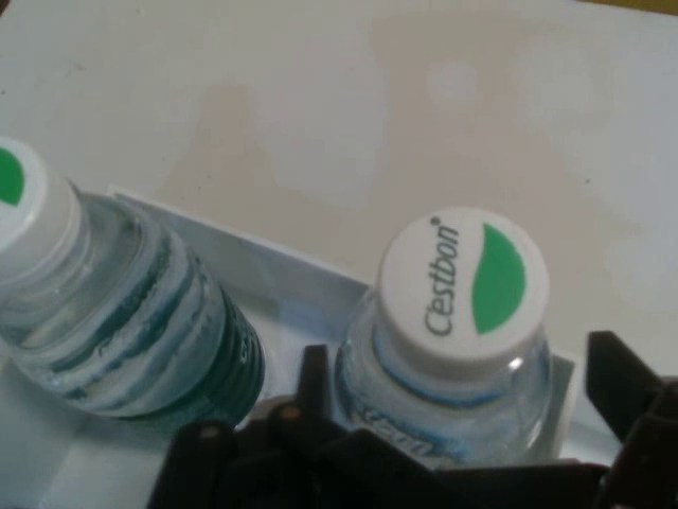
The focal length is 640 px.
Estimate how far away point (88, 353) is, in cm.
16.9
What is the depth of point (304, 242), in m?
0.340
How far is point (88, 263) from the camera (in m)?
0.154
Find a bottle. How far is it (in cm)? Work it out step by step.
Location: (117, 318)
Edges: (59, 393), (155, 220)
Size in pixels = sqrt((155 - 59)**2 + (393 - 220)**2) = 198 px
Physical size ~ 5.5 cm
Distance = focal length * physical size / size in pixels = 640 * 5.5 / 198 = 17.8 cm
